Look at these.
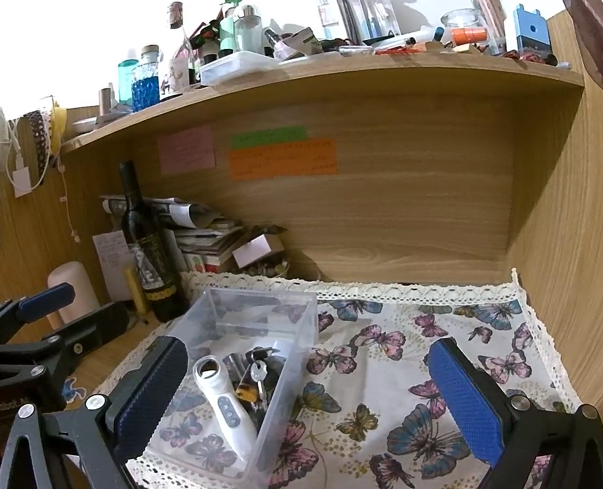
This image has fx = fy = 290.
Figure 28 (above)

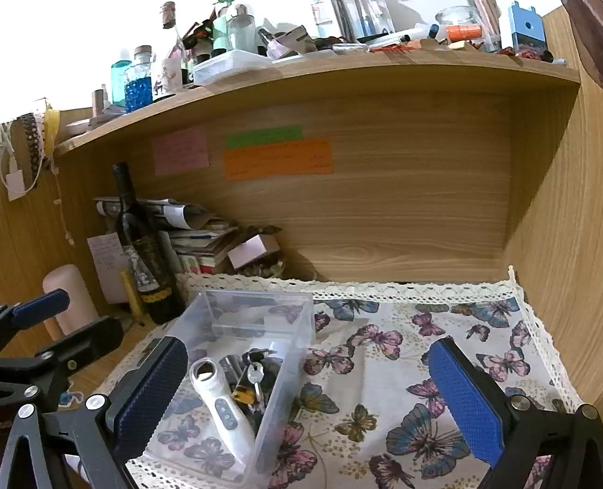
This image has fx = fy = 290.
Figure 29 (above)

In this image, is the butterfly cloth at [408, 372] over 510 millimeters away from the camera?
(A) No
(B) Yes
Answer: A
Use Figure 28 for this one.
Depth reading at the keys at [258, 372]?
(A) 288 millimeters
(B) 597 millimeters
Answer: A
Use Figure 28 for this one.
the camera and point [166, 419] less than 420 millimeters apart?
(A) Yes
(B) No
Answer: A
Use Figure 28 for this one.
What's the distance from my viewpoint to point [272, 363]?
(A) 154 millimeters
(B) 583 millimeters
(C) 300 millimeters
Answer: C
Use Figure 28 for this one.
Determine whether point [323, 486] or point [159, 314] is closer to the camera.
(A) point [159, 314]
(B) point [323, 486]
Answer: B
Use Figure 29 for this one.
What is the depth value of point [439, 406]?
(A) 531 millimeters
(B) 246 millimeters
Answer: B
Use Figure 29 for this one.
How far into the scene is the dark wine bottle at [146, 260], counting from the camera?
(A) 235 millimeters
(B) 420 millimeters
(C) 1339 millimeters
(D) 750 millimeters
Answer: B
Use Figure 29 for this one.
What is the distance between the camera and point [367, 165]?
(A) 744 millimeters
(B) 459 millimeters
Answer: B
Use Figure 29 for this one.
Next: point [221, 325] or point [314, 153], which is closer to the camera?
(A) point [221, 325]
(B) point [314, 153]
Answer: A
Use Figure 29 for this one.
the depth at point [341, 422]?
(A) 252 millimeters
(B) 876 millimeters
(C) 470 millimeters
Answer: A
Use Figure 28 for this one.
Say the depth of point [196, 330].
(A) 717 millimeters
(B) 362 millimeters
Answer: B
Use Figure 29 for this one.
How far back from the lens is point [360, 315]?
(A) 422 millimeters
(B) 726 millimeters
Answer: A
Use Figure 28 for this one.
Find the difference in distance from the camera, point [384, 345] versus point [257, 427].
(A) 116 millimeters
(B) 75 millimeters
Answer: A
